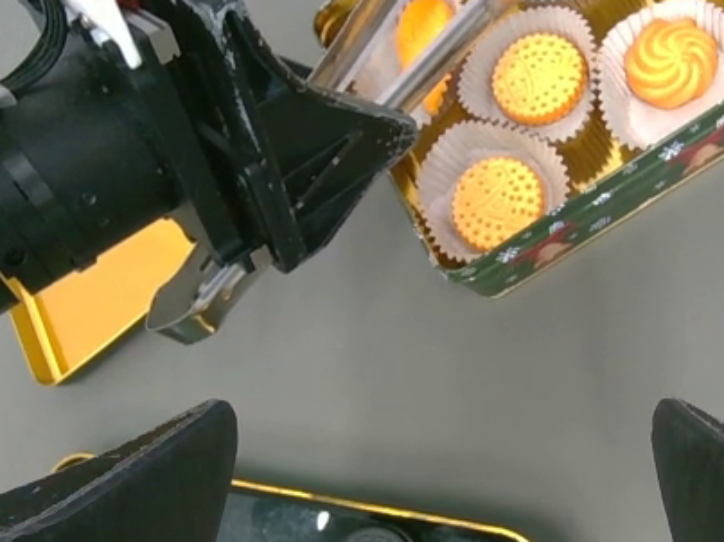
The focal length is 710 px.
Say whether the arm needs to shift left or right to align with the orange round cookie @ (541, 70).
right
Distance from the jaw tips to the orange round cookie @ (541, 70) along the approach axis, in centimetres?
roughly 24.2 cm
